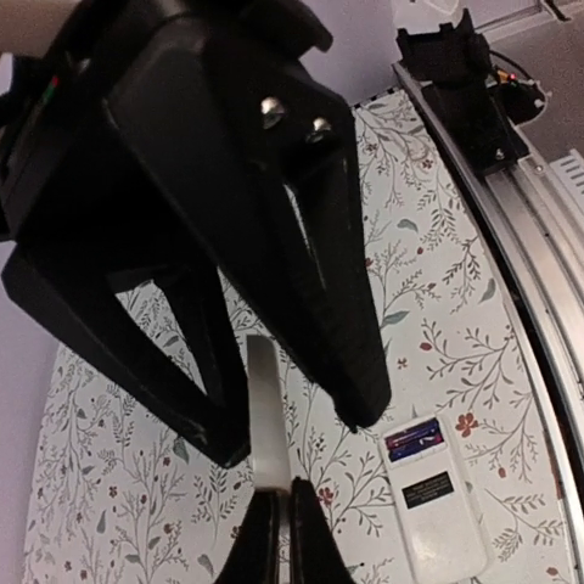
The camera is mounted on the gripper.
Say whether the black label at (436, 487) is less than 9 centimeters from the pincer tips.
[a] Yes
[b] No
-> b
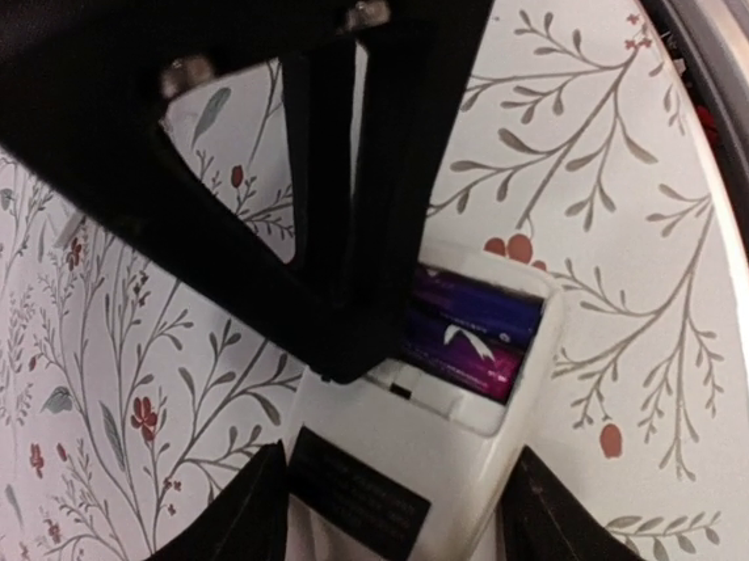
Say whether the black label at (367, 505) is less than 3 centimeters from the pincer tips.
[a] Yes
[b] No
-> a
